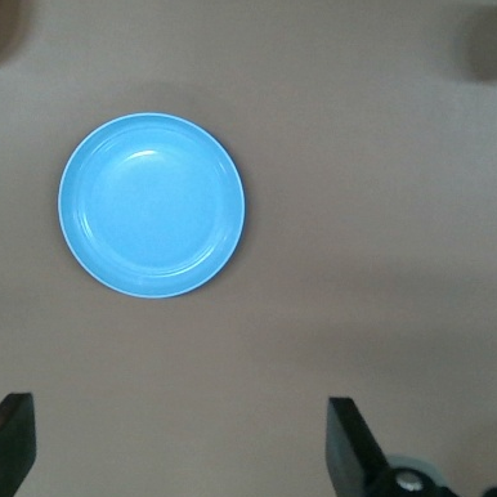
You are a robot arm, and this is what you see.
Input: State whether the blue plate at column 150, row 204 appears left or right of the gripper.
Output: Left
Input: What forward distance along the tool axis separates the fingertips from the blue plate? A rough figure will do. Say it as you would aloud.
Output: Thirty-nine centimetres
Input: vertical offset, wrist-cam image, gripper line to the blue plate
A rough figure will do. Say it as you would aloud.
Output: Four centimetres up
